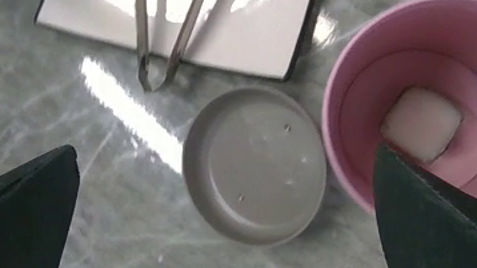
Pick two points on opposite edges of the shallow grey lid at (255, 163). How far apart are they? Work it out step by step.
Physical size: about 11.4 cm
Endpoints: (255, 87), (255, 244)
Size in pixels = 244 - 87 = 157 px
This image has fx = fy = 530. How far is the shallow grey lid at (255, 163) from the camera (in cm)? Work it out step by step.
Distance from the camera = focal length * physical size / size in pixels = 530 * 11.4 / 157 = 38.5 cm
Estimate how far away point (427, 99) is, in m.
0.338
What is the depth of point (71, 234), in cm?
42.6
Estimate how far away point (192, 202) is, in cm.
38.5
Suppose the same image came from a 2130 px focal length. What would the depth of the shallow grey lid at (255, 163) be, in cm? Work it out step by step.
Distance from the camera = focal length * physical size / size in pixels = 2130 * 11.4 / 157 = 154.7 cm
